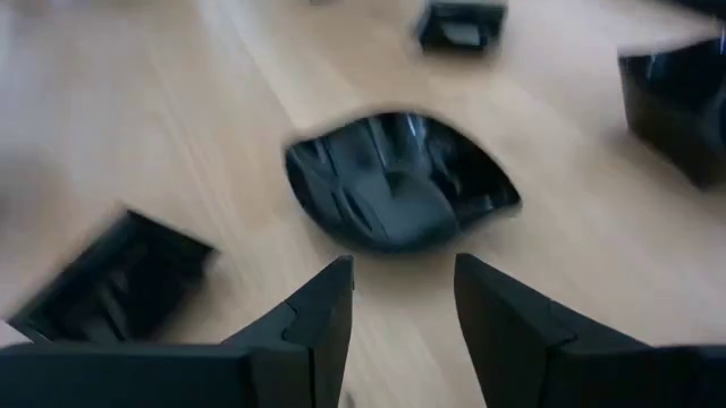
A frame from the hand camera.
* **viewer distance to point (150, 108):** 23.4 cm.
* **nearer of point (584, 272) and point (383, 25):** Point (584, 272).
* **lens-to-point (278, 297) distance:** 15.0 cm.
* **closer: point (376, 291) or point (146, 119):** Point (376, 291).
